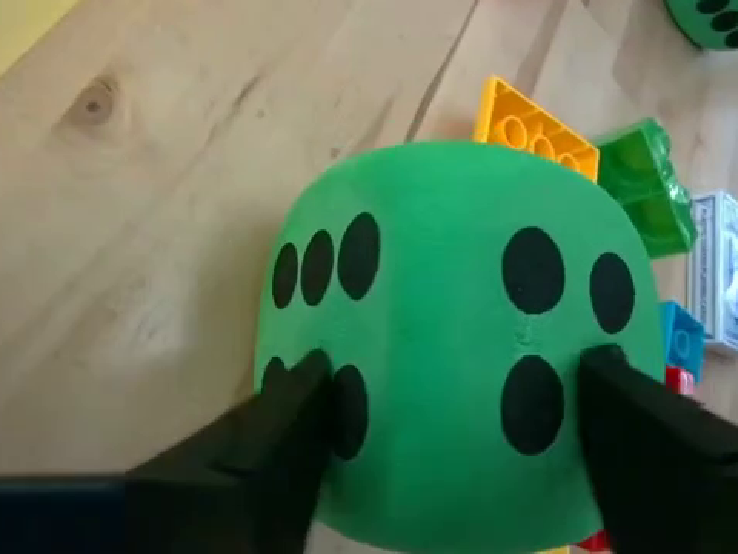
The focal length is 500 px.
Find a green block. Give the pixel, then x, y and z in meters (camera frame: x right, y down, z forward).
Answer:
(648, 183), at (0.117, -0.039, 0.201)

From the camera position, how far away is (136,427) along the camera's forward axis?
12.2 cm

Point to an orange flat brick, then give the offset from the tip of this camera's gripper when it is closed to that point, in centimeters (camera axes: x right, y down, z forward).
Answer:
[534, 126], offset (4.2, -7.4, 6.6)

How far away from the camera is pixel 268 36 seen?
0.485 feet

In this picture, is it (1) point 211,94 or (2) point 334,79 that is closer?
(1) point 211,94

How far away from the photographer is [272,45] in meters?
0.148

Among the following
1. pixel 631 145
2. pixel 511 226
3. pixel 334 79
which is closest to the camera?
pixel 511 226

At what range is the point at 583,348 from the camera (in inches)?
3.50

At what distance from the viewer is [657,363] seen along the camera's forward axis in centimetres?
10.0

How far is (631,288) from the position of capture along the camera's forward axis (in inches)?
3.87

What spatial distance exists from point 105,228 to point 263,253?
39 millimetres

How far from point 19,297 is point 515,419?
4.21 inches

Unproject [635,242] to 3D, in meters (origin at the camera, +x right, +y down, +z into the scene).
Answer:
(0.056, -0.007, 0.102)

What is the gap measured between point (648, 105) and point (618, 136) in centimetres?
7.7

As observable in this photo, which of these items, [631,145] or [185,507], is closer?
[185,507]

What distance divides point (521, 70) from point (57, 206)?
0.176 m

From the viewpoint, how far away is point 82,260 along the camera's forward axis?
11.9 cm

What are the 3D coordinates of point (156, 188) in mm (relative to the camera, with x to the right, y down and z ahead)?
(-53, -22, 129)

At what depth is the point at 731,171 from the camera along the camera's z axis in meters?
0.305
